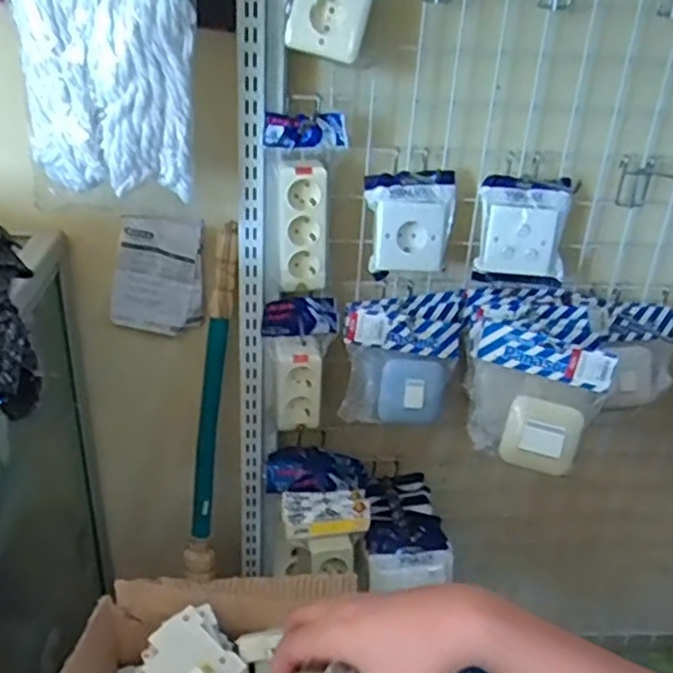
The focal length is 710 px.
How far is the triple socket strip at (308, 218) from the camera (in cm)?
85.7
